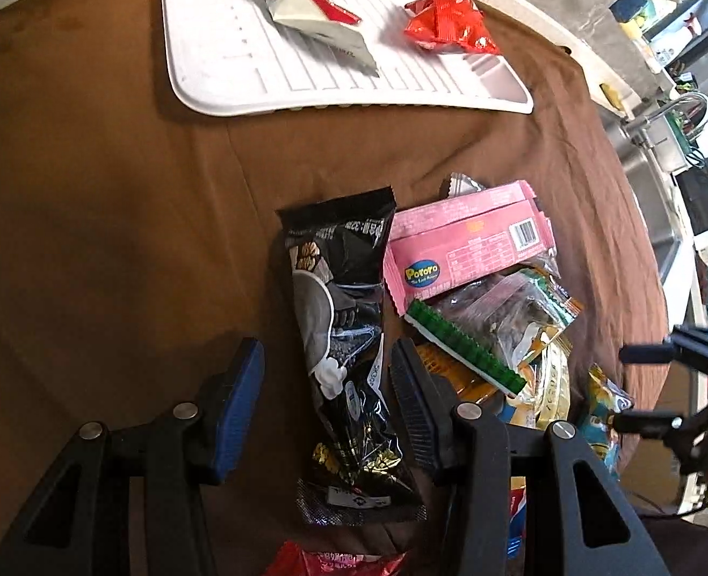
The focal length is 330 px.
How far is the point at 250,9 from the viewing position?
0.172 metres

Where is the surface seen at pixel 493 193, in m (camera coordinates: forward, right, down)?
(0.201, 0.093, -0.060)

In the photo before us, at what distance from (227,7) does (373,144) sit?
0.498 feet

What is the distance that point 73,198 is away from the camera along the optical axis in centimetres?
12.3

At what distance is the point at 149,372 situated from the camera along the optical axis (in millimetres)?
129

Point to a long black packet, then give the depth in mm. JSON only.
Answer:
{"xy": [345, 348], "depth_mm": 128}

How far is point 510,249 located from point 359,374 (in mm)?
131

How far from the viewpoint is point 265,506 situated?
135 millimetres

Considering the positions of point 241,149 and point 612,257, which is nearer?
point 241,149

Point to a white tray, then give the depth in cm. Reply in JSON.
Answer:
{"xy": [228, 58], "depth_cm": 16.1}

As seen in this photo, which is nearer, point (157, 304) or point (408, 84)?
point (157, 304)

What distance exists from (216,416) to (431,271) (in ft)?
0.451

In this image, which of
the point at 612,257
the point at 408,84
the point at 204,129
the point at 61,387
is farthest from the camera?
the point at 612,257

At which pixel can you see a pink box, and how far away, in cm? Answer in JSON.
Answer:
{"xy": [471, 236], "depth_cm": 19.0}

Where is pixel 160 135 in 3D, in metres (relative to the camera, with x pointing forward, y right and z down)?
(0.147, -0.105, -0.083)

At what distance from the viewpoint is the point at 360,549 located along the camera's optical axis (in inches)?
5.73

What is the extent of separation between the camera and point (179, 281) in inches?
5.64

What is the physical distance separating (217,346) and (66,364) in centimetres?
7.9

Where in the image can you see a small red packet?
(330, 571)

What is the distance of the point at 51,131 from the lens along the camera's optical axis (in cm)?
11.7

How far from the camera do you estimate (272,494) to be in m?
0.137
